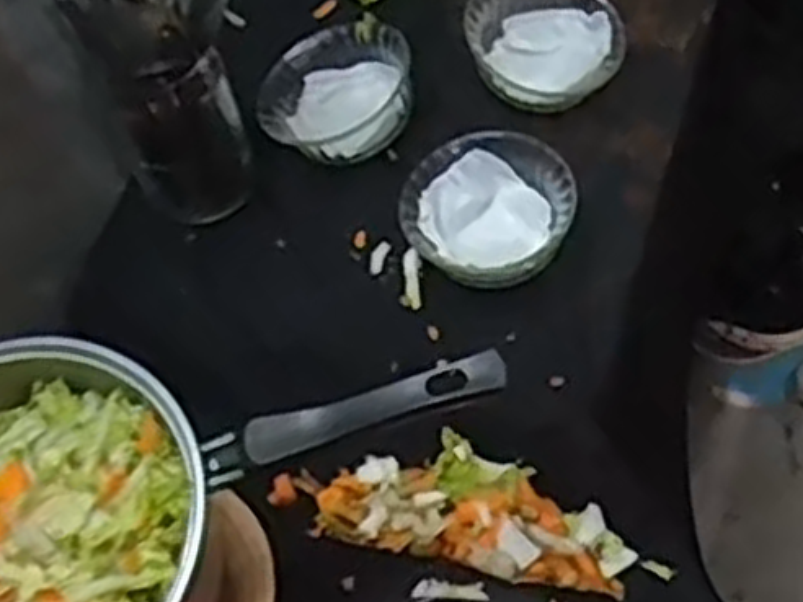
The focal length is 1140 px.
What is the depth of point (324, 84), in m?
0.75
